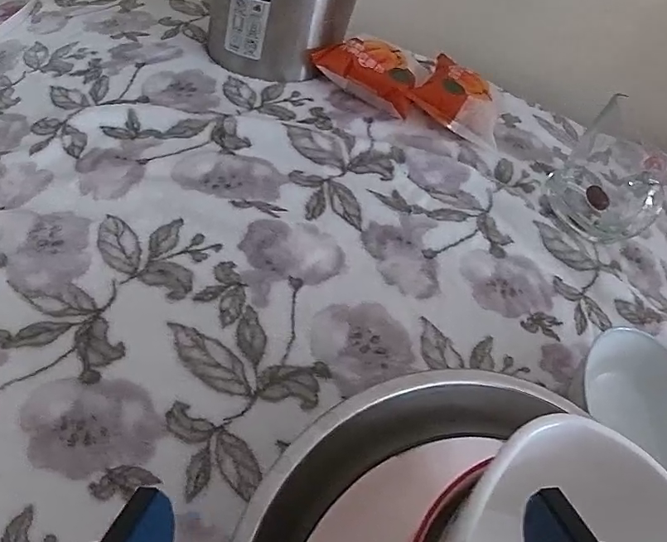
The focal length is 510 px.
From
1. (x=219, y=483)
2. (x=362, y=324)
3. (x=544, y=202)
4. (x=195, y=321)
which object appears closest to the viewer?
(x=219, y=483)

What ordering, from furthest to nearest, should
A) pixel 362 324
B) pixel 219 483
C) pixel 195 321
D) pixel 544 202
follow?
pixel 544 202, pixel 362 324, pixel 195 321, pixel 219 483

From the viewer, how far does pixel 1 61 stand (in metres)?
0.390

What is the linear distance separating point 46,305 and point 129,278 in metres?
0.053

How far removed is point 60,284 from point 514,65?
51.1 cm

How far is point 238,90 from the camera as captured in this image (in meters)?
0.414

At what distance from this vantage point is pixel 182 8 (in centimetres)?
49.1

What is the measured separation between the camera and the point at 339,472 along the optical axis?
0.636 ft

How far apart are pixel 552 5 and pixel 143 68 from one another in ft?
1.369

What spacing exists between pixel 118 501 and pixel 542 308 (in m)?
0.304

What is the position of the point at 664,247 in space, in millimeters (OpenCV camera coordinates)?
(337, -38, 445)

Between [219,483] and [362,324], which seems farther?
[362,324]

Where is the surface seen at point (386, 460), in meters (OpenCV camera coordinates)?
(0.022, 0.078, 0.200)

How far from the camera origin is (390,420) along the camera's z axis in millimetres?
213

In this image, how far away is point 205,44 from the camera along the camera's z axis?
45.2 cm

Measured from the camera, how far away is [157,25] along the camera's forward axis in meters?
0.462

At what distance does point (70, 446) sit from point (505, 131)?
1.491ft

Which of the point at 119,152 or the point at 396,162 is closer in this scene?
the point at 119,152

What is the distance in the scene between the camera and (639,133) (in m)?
0.337

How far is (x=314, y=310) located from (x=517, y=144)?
291mm

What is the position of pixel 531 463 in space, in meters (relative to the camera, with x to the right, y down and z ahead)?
(0.064, 0.060, 0.145)

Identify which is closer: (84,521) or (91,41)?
(84,521)

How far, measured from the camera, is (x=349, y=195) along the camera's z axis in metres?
0.359
